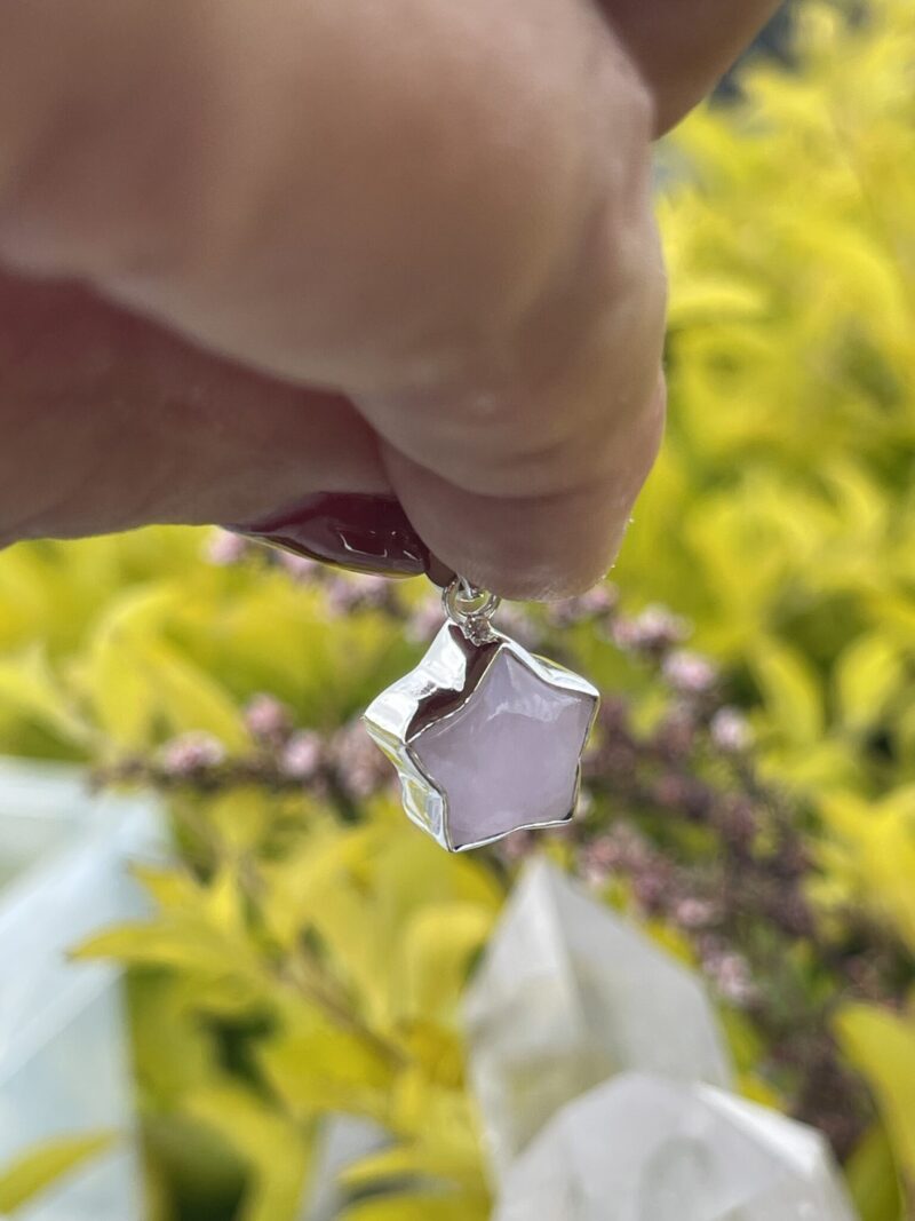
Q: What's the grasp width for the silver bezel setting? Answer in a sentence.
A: I'd estimate 0.015 m.
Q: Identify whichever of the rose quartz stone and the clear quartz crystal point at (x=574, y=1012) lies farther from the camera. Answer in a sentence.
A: The farther one is the clear quartz crystal point.
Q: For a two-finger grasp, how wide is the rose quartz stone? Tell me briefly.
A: Around 0.013 m, I'd say.
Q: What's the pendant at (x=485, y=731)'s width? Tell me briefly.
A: 0.015 m
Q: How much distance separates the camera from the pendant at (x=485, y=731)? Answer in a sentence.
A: The camera is 0.142 m from the pendant at (x=485, y=731).
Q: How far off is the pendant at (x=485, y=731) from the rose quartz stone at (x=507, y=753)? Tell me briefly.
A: Estimated: 0.002 m.
